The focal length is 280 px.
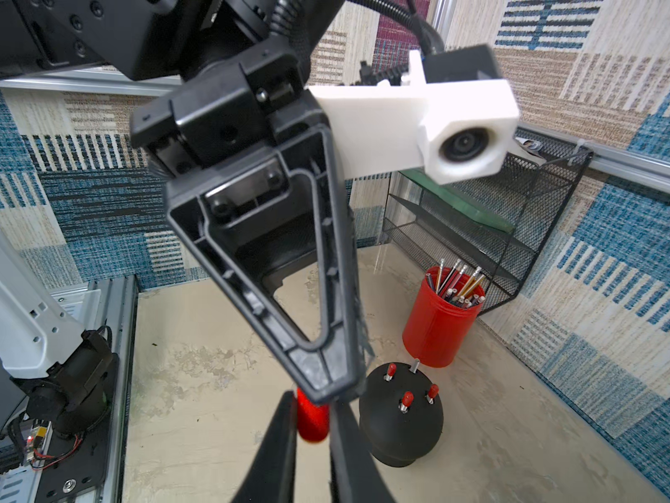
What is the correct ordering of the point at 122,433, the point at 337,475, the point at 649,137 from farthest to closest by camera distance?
the point at 649,137, the point at 122,433, the point at 337,475

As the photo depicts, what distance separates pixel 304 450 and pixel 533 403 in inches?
16.94

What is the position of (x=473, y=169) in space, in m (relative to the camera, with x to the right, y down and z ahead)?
(0.066, -0.037, 0.141)

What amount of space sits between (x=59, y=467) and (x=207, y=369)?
0.209 metres

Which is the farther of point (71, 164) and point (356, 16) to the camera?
point (356, 16)

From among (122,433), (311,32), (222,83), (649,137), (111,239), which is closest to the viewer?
(222,83)

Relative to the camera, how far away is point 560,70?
1.647ft

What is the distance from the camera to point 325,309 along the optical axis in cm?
9.2

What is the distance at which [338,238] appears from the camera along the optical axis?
9.5 cm

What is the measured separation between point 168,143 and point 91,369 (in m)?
0.402

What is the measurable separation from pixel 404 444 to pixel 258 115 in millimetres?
420

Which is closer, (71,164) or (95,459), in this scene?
(95,459)

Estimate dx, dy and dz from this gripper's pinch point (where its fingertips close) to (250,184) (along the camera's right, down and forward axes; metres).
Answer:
(-0.025, -0.073, 0.006)

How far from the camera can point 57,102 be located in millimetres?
433

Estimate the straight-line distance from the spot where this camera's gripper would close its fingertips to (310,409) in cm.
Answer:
0.6

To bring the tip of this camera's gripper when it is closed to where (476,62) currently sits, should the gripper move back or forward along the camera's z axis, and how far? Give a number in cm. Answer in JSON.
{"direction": "forward", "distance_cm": 3.1}

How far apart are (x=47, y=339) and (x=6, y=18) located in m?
0.312

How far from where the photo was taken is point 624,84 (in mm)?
442

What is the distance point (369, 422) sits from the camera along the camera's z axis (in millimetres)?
403

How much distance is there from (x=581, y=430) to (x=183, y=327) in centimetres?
75.0

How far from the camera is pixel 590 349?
547 mm

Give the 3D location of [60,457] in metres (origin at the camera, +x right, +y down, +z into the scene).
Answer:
(-0.364, 0.255, 0.349)

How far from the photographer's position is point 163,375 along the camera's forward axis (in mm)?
469

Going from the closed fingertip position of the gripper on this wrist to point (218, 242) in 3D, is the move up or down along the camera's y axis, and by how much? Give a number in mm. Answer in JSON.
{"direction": "up", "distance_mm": 53}

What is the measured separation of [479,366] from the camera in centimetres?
59.7

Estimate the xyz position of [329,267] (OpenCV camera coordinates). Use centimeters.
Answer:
(-0.2, 0.5, 9.6)
